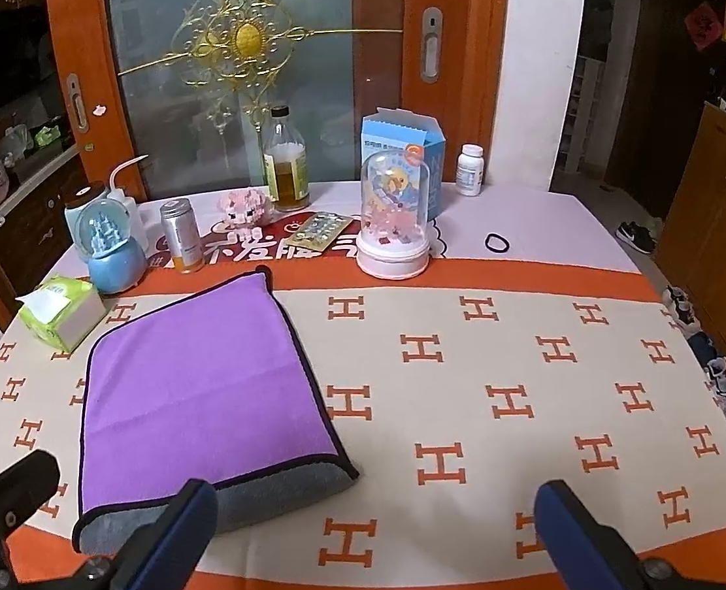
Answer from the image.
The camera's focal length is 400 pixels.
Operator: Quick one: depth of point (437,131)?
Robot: About 23 in.
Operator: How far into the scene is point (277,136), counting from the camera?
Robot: It's roughly 26 in from the lens.
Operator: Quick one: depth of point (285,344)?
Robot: Approximately 18 in.
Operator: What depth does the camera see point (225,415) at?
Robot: Point (225,415) sits about 15 in away.
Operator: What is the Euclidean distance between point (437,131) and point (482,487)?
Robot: The distance is about 20 in.
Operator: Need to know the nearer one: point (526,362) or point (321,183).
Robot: Point (526,362) is nearer the lens.
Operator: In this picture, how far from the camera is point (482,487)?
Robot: It's roughly 13 in from the lens.
